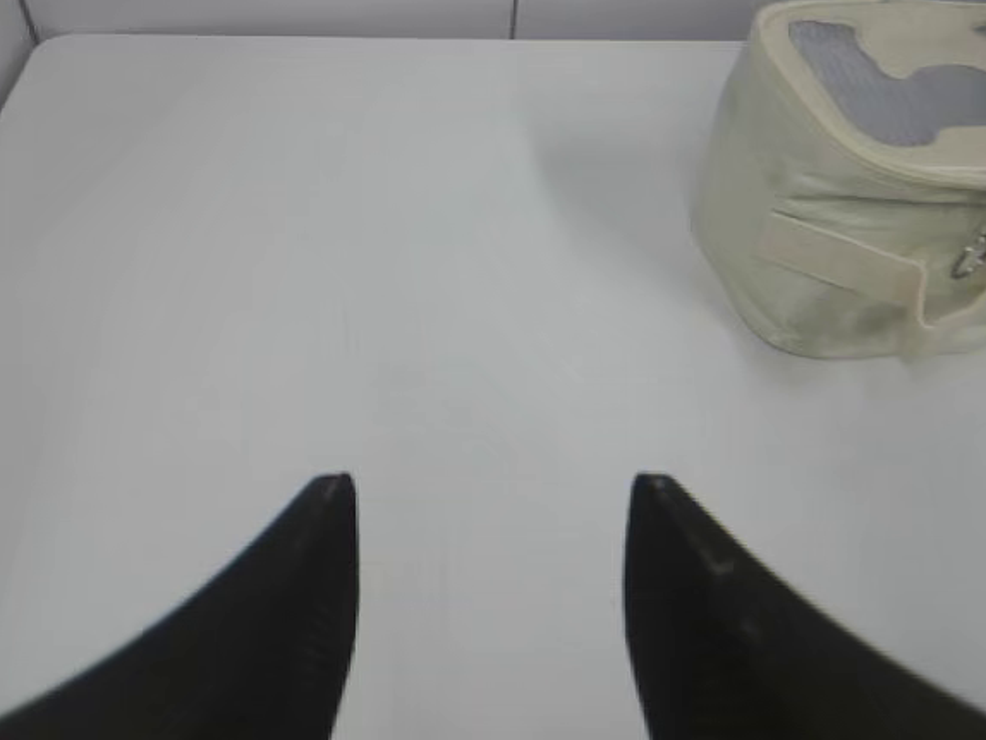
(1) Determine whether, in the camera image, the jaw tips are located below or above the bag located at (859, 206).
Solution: In the camera image, the jaw tips are below the bag located at (859, 206).
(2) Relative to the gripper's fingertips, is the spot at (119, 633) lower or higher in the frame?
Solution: In the frame, the spot at (119, 633) appears lower than the gripper's fingertips.
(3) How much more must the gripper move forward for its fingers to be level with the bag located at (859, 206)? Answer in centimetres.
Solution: 30.9 cm in the pointing direction.
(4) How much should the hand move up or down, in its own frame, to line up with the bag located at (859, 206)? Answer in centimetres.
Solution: Move 3.2 cm down.
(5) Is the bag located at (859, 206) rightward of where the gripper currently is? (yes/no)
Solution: Yes.
